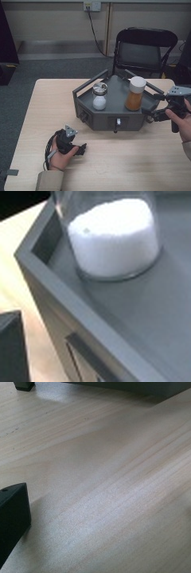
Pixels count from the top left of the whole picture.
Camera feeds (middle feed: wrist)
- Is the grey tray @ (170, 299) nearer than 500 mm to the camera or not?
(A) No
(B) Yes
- B
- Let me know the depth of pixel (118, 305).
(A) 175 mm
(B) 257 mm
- B
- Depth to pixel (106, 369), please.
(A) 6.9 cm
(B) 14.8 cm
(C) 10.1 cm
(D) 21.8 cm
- D
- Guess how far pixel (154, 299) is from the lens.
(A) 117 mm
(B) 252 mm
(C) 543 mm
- B
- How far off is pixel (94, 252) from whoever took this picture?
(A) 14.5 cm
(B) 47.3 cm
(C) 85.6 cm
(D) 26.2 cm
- D
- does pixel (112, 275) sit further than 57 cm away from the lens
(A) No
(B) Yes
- A
